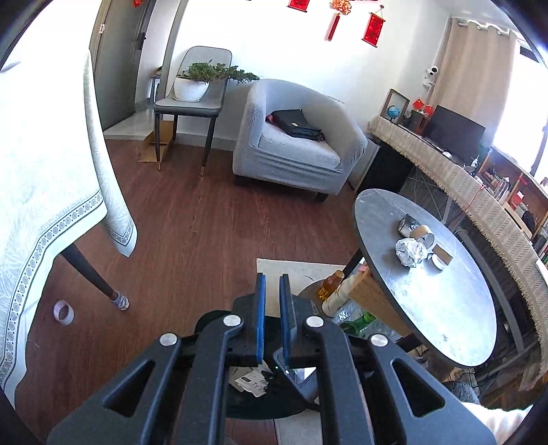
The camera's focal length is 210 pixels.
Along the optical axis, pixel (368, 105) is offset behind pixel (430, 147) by 44 cm.
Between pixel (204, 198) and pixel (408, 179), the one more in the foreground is pixel (204, 198).
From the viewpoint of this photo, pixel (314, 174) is 115 cm away.
